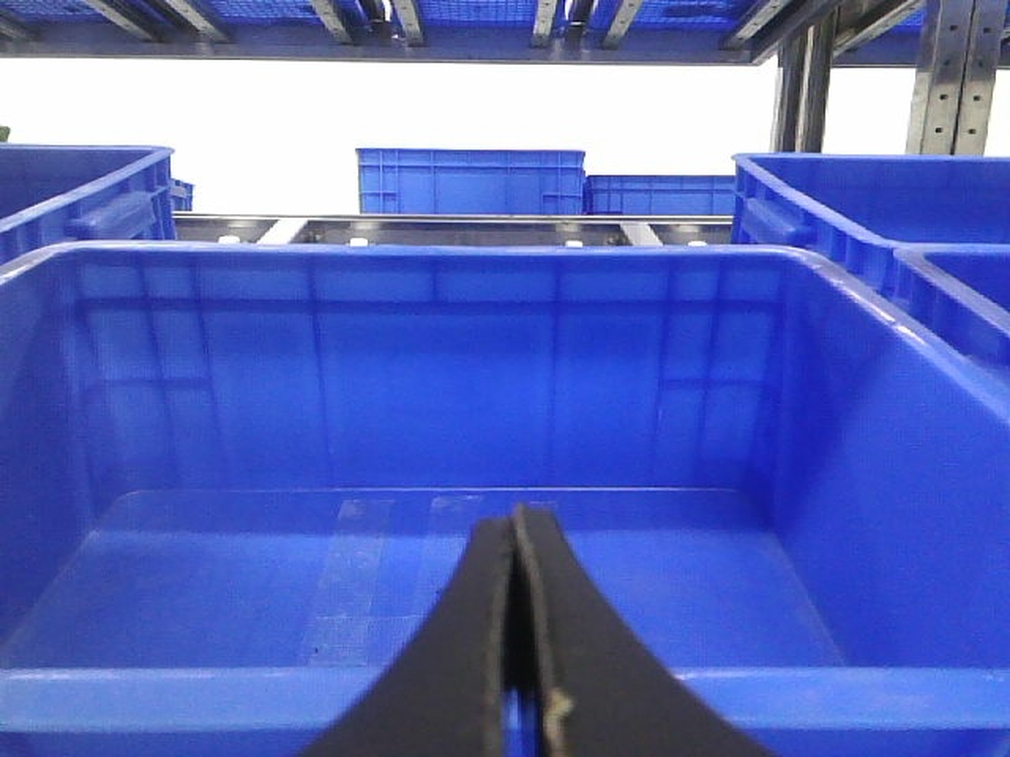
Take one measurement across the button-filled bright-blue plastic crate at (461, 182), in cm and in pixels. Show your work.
Actual size ≈ 41.2 cm
Opposite edges: (360, 180), (582, 183)
Apparent size = sqrt((582 - 360)^2 + (183 - 180)^2) = 222 px
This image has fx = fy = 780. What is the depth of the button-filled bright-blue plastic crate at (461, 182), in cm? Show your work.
Distance = focal length * actual size / apparent size = 780 * 41.2 / 222 = 144.8 cm
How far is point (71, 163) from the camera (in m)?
0.72
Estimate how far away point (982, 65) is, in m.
1.30
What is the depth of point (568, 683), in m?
0.07
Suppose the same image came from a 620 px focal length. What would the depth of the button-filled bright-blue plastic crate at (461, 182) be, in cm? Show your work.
Distance = focal length * actual size / apparent size = 620 * 41.2 / 222 = 115.1 cm
